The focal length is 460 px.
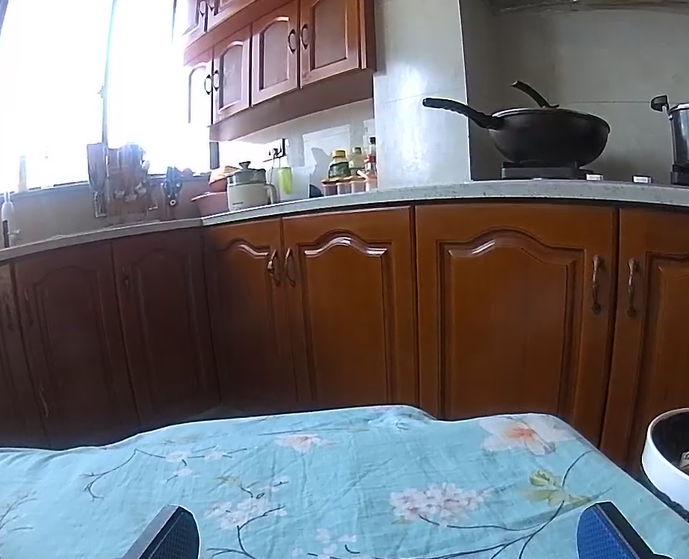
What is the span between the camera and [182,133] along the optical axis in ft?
7.137

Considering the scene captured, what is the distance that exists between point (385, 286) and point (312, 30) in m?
1.065

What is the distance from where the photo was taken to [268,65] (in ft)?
5.591

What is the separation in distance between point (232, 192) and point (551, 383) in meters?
1.376

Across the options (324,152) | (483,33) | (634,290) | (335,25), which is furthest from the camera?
(324,152)

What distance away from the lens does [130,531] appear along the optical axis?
0.308 meters

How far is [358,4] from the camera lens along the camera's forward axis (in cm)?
138.8

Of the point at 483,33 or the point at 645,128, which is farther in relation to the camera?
the point at 483,33

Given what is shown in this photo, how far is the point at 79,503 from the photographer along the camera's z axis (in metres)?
0.347

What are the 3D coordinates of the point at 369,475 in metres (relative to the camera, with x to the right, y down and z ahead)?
(0.021, 0.173, 0.383)

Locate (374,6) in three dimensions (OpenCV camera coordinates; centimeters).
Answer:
(7.6, -95.6, 139.3)

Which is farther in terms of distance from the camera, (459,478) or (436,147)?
(436,147)

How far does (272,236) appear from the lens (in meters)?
1.367

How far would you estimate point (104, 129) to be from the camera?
75.63 inches

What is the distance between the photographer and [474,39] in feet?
4.108

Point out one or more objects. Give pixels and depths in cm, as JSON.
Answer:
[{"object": "floral tablecloth", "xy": [352, 537], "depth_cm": 29.4}, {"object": "wok", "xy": [539, 130], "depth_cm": 97.9}]

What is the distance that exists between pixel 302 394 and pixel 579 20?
1.497m

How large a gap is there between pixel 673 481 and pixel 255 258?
4.244 ft
